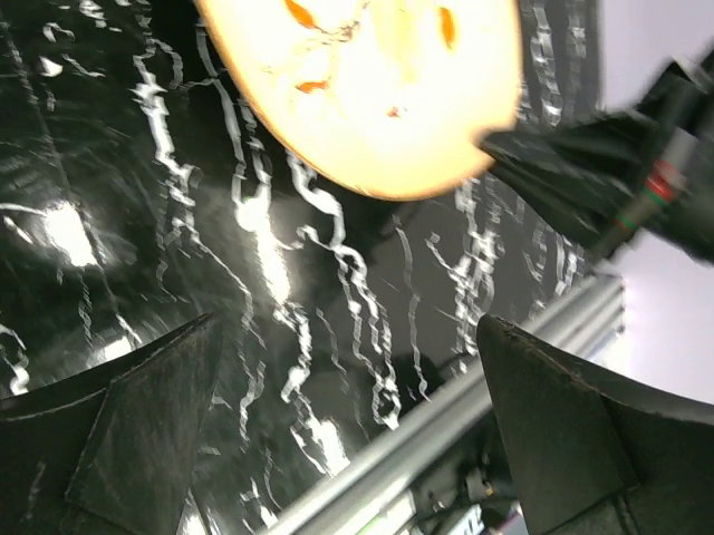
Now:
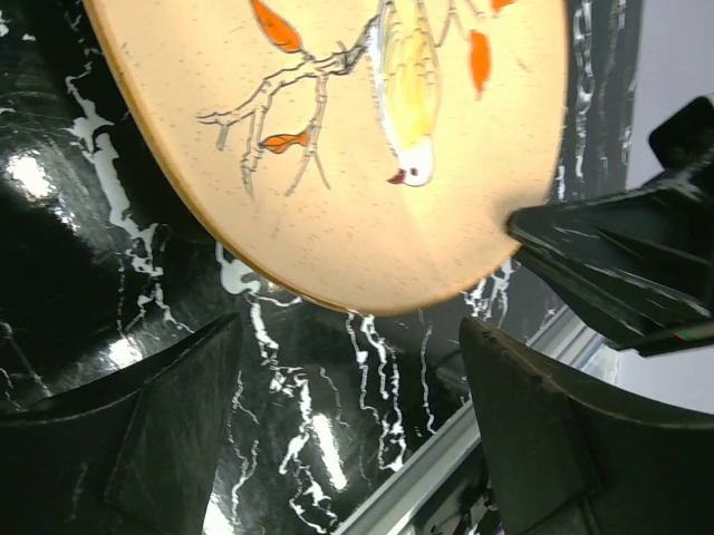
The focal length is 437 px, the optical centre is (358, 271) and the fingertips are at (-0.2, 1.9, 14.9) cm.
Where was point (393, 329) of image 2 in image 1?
[384, 289]
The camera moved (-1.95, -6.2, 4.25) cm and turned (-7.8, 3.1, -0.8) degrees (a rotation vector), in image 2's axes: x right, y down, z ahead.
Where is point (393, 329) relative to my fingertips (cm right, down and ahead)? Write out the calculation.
Same point in image 1: (384, 289)
Lens distortion: small
Without the rotation = (384, 289) rotated by (7.8, -3.1, 0.8) degrees = (361, 230)
Shift in y = 230 - 329 = -99 px
Pixels from centre = 230 - 271 = -41 px
Depth = (focal length * move down - pixels from centre * move ahead) / shift = (437 * (-6.2) - (-41) * 4.25) / (-99) = (-2709.4 - (-174.25)) / (-99) = -2535.15 / (-99) = 25.6 cm
Right of the camera = (x - centre x) * depth / focal length = (393 - 358) * 25.6 / 437 = 2.1 cm
Down from the camera = (y - centre y) * depth / focal length = (329 - 271) * 25.6 / 437 = 3.4 cm
From the fingertips = (right, down, depth) - fingertips = (2.1, 3.4, 25.6) - (-0.2, 1.9, 14.9) = (2.3, 1.5, 10.7) cm
If I closed now, would that point be between the fingertips? no
